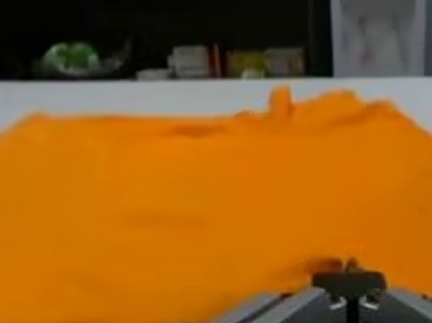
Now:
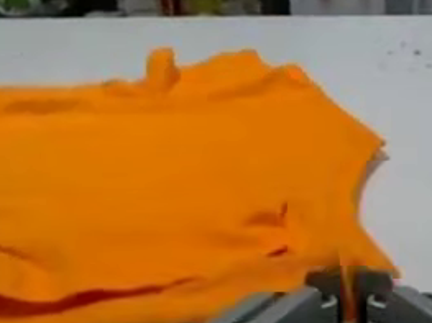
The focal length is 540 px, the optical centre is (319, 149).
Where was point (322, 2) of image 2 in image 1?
[364, 59]
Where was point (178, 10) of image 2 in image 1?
[224, 67]
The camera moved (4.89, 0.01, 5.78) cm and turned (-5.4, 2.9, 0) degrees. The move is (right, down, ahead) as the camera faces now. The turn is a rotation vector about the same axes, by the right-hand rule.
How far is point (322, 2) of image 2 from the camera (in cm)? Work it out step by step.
In image 1: (364, 59)
Lens distortion: small
With the camera's turn undone = (364, 59) rotated by (5.4, -2.9, 0) degrees = (337, 6)
Parallax in x = 337 - 322 = 15 px
Pixels from centre = 337 - 319 = 18 px
Depth = (focal length * move right - pixels from centre * move ahead) / parallax = (540 * 4.89 - 18 * 5.78) / 15 = (2640.6 - 104.04) / 15 = 2536.56 / 15 = 169.1 cm
